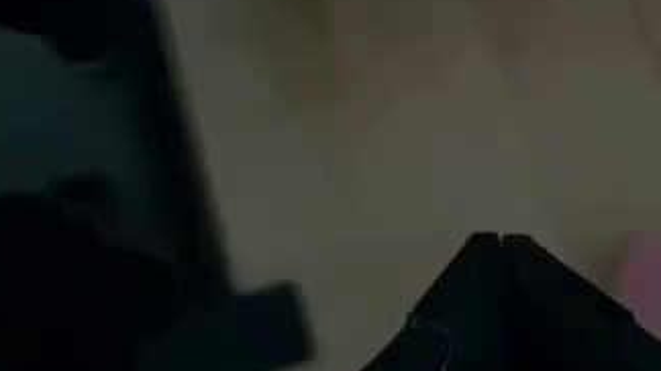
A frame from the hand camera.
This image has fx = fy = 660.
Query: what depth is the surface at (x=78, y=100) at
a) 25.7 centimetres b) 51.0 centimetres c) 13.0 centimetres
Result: a)
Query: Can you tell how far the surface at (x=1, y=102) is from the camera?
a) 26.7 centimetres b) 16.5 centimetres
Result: a)
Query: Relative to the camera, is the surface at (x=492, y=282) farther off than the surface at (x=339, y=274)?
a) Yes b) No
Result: b)
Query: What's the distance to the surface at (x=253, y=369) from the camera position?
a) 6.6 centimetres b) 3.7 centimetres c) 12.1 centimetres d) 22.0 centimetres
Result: d)
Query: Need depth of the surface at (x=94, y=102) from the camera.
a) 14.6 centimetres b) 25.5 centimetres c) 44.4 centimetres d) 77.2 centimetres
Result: b)
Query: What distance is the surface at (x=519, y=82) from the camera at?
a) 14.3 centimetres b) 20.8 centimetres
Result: b)
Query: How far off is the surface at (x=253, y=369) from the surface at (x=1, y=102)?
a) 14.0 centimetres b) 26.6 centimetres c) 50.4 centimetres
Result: a)
